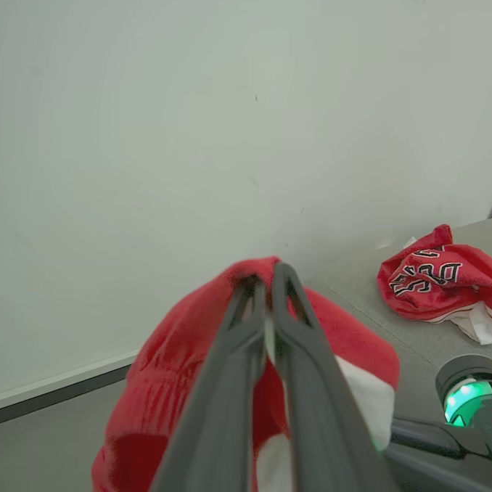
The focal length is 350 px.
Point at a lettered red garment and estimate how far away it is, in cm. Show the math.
Pixel: (444, 282)
Edge pixels: (426, 321), (479, 249)
Size in the image = sqrt((479 - 426)^2 + (321 - 249)^2) = 89 px
Physical size: about 12.9 cm
Distance = focal length * physical size / size in the image = 350 * 12.9 / 89 = 50.7 cm
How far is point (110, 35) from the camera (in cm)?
49.3
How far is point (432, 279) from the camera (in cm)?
51.7
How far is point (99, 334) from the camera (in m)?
0.703
